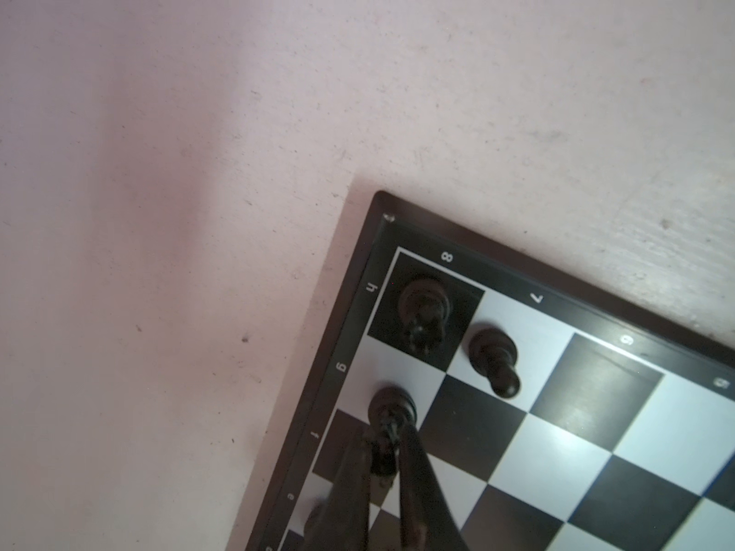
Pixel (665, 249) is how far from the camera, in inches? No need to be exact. 4 inches.
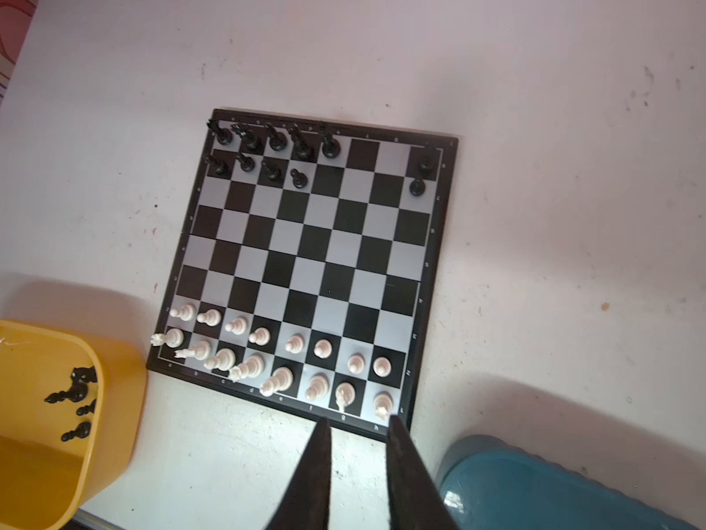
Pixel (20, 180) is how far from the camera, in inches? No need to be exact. 16 inches.
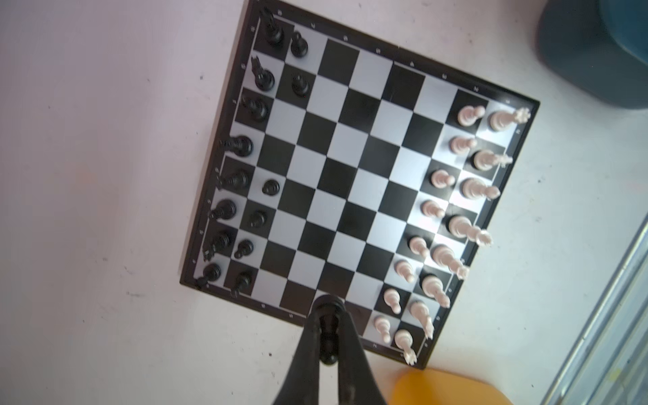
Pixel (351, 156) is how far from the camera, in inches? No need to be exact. 9 inches.
